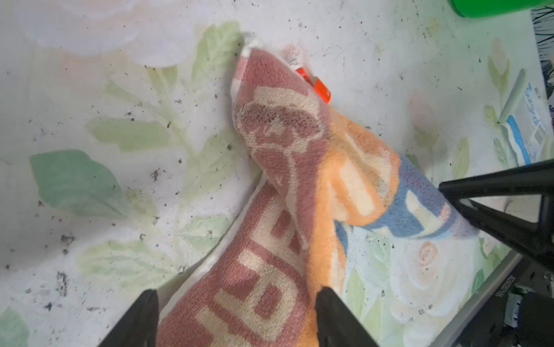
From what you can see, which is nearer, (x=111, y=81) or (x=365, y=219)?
(x=111, y=81)

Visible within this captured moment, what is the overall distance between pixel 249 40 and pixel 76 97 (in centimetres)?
11.7

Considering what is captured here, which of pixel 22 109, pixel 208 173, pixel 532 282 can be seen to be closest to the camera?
pixel 22 109

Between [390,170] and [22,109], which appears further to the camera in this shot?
[390,170]

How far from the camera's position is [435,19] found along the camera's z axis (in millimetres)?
311

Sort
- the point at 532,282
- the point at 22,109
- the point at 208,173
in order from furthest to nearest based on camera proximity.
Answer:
the point at 532,282
the point at 208,173
the point at 22,109

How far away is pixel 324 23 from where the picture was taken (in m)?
0.227

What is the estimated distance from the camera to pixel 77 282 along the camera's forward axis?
0.136m

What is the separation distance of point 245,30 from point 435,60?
23.0 cm

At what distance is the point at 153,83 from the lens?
0.503 feet

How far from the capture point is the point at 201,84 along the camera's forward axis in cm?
17.0

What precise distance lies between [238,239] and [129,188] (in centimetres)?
7.5

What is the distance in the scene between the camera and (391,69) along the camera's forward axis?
27.3cm

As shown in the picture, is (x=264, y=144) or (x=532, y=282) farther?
(x=532, y=282)

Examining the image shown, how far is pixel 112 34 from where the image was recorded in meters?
0.140

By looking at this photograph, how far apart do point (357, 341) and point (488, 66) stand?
0.417 m

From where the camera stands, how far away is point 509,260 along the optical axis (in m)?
0.389

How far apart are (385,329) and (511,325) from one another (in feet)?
0.627

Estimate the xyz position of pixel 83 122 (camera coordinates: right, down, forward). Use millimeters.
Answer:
(-108, -26, 134)

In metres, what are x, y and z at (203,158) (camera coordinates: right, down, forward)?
(-0.050, -0.010, 0.172)

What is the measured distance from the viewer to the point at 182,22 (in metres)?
0.162

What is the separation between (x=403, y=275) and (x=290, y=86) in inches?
8.48

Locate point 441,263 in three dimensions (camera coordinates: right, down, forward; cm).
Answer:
(16.9, 8.7, 31.9)
